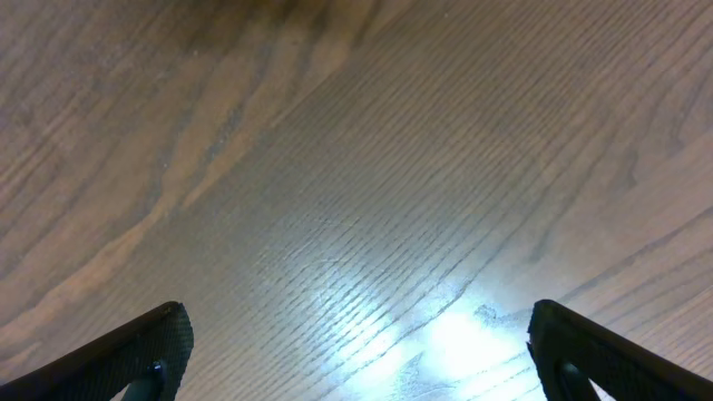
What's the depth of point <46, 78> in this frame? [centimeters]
roughly 21 cm
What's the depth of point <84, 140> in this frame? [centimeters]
roughly 22 cm
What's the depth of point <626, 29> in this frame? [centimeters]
roughly 21 cm
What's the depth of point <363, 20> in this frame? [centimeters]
roughly 20 cm
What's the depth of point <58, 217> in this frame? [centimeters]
roughly 23 cm
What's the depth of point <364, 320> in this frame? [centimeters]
roughly 25 cm
